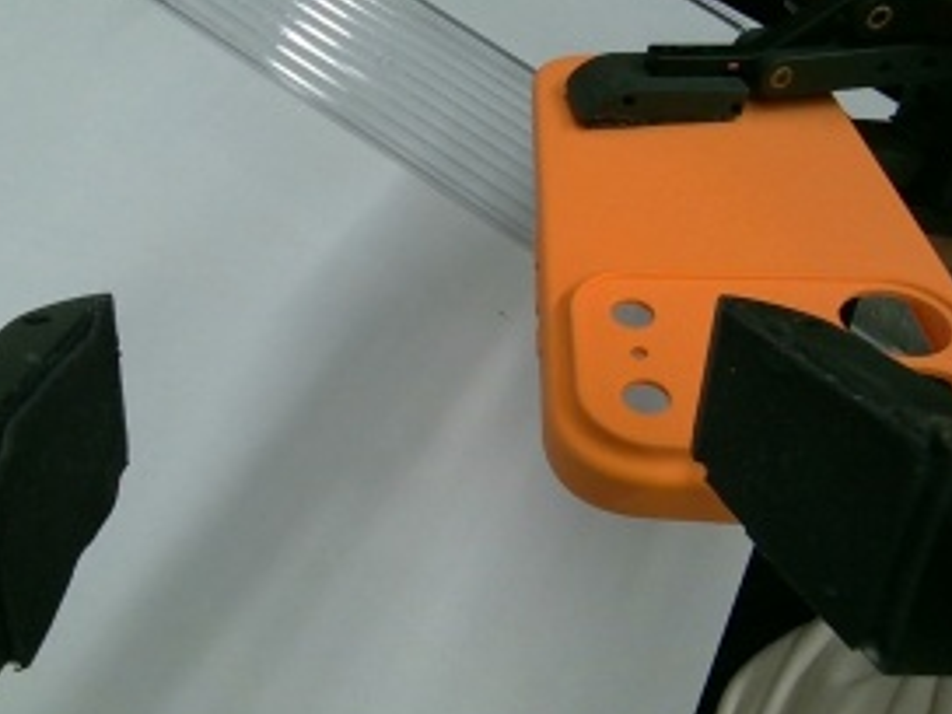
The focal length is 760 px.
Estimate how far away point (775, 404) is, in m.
0.083
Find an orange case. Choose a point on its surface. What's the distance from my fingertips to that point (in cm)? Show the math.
Where the fingertips would meet: pixel (428, 390), depth ≈ 11.4 cm
Orange case: pixel (747, 208), depth ≈ 15.7 cm
Forward = object depth - fingertip depth = 15.7 - 11.4 = 4.3 cm
Right of the fingertips ≈ 7.0 cm
Down from the fingertips ≈ -3.5 cm
Total distance = √(forward² + right² + down²) = √(4.3² + 7.0² + (-3.5)²) = 8.9 cm
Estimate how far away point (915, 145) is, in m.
0.197
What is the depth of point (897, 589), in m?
0.068
